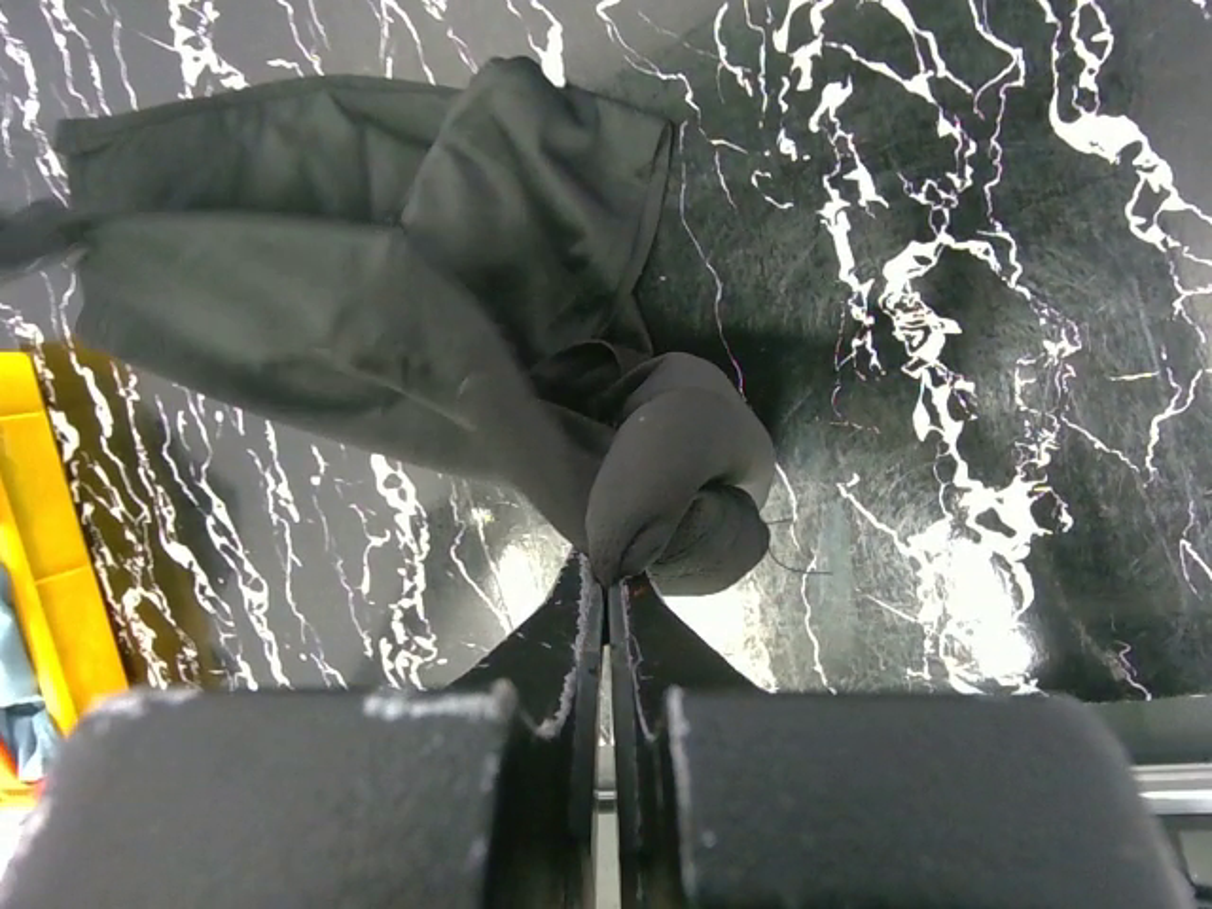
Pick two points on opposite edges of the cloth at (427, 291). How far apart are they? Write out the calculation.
Actual size ≈ 23.0 cm
Opposite edges: (357, 443), (533, 63)
Size in pixels = √((533 − 357)² + (443 − 63)²) = 419 px
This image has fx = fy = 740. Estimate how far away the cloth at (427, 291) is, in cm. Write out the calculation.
Distance from the camera = focal length × actual size / size in pixels = 740 × 23.0 / 419 = 40.6 cm
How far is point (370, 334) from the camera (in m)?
0.408
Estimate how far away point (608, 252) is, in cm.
35.8
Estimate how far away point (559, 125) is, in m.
0.347
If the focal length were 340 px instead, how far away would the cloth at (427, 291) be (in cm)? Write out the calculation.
Distance from the camera = focal length × actual size / size in pixels = 340 × 23.0 / 419 = 18.7 cm
